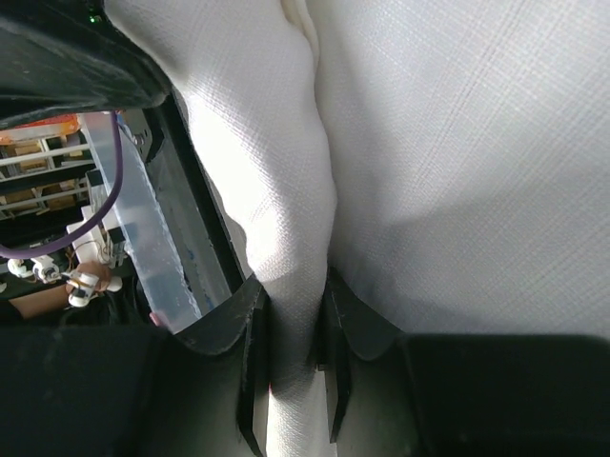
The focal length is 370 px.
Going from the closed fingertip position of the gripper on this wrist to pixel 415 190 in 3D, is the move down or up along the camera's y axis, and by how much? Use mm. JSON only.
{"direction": "up", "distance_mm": 28}

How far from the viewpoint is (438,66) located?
0.083 m

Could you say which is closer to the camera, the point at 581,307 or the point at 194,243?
the point at 581,307

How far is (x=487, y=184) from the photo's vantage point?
83 millimetres

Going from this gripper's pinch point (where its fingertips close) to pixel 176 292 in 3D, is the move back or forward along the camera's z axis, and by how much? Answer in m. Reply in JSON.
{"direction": "forward", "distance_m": 0.281}

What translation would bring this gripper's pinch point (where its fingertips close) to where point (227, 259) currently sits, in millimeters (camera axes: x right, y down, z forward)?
(-55, 5, 121)

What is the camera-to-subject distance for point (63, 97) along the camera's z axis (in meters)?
0.090

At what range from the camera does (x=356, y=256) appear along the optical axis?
0.132 m

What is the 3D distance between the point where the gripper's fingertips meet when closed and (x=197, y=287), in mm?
212

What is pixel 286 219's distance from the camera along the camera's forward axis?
103mm

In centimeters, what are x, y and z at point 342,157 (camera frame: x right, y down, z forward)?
(1.2, -2.3, 12.2)

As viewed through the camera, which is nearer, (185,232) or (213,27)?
(213,27)

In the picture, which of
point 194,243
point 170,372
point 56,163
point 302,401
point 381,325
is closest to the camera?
point 170,372

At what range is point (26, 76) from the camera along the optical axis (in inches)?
3.31

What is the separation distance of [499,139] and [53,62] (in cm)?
9.5

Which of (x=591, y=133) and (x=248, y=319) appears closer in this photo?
(x=591, y=133)

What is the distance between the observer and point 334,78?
0.113 m

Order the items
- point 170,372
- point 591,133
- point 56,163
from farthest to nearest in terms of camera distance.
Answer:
point 56,163
point 591,133
point 170,372

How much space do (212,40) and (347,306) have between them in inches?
2.90

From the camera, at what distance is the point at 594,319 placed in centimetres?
7.3

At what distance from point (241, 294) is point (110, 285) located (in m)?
0.959

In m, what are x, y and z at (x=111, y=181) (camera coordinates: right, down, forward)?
(-0.329, -0.079, 0.624)

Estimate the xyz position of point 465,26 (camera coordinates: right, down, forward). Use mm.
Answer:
(32, -41, 75)

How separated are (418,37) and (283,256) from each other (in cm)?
6.5

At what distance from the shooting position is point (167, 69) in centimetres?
9.3

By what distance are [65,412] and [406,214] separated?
0.301 ft

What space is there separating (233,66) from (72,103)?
4.1 centimetres
